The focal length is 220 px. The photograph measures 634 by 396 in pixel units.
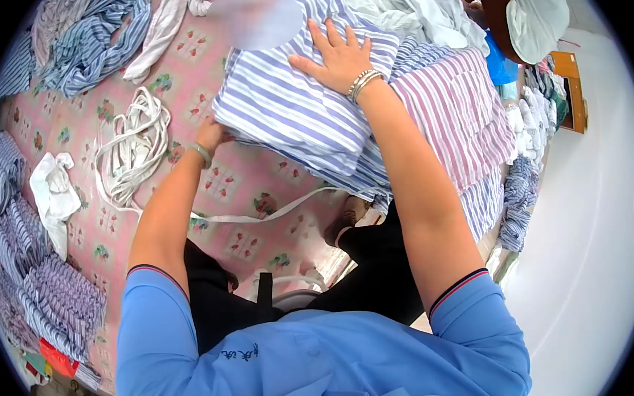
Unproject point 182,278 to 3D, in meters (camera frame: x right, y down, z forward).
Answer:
(-0.182, 0.108, 0.248)

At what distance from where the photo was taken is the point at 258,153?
1.945ft

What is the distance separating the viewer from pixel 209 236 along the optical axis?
23.81 inches

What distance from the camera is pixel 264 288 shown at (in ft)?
1.54

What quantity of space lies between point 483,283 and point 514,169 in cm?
152.4

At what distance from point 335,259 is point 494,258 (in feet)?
4.85

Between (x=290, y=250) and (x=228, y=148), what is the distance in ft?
1.25

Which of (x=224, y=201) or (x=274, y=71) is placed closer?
(x=274, y=71)

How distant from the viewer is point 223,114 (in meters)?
0.30

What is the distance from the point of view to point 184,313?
0.634ft

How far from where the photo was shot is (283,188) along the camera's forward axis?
0.66 m

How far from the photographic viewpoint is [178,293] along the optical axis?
203 millimetres

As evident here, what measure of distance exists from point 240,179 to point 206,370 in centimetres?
51.7

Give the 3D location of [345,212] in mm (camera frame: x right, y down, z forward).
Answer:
(90, 45, 696)

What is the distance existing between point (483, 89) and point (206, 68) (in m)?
0.68

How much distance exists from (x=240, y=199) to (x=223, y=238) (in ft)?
0.45

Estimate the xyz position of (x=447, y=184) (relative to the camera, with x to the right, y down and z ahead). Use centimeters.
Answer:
(16.1, -1.8, 24.0)

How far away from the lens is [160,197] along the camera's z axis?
25.7cm

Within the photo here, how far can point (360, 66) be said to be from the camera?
289 mm
